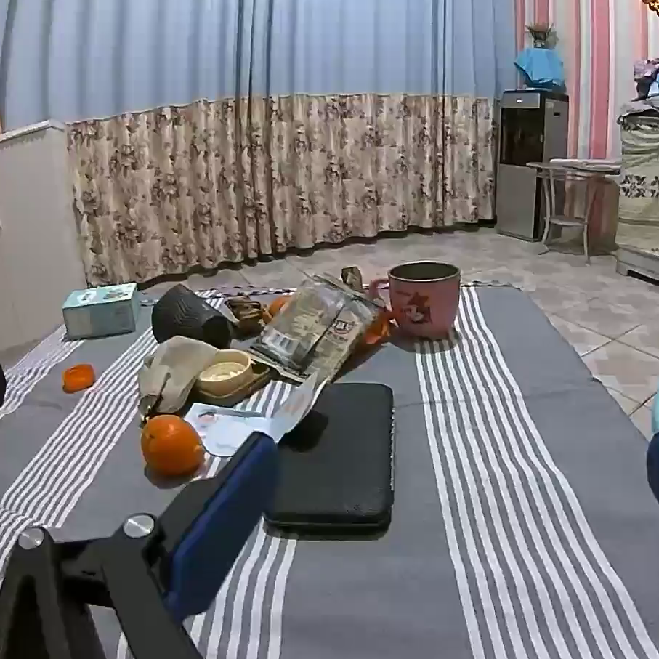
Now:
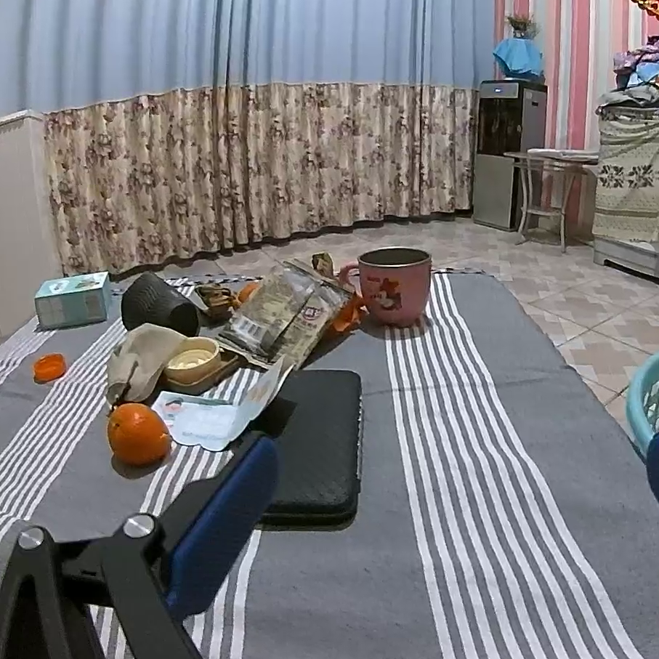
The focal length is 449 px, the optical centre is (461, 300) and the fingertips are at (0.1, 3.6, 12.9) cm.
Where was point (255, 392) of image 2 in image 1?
[289, 405]
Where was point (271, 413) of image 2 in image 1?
[305, 426]
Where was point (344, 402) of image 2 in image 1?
[376, 415]
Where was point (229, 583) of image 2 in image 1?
[264, 591]
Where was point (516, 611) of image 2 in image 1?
[546, 618]
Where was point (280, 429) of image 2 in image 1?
[314, 441]
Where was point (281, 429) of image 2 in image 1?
[315, 441]
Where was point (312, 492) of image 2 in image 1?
[348, 502]
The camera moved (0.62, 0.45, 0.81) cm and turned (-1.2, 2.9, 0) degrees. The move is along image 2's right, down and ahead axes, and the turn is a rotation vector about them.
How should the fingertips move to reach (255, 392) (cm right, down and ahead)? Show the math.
Same point in image 1: (289, 405)
Lens distortion: too large to triangulate
Depth ~ 29.6 cm
Right of the camera ~ -14.9 cm
Down from the camera ~ 6.7 cm
From the fingertips = (right, down, depth) - fingertips = (-14.9, 6.7, 29.6) - (0.1, 3.6, 12.9) = (-15.0, 3.1, 16.7) cm
Between the fingers? no
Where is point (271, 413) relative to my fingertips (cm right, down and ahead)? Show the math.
Same point in image 1: (305, 426)
Lens distortion: too large to triangulate
Depth ~ 29.4 cm
Right of the camera ~ -13.6 cm
Down from the camera ~ 8.1 cm
From the fingertips = (right, down, depth) - fingertips = (-13.6, 8.1, 29.4) - (0.1, 3.6, 12.9) = (-13.7, 4.5, 16.5) cm
Between the fingers? no
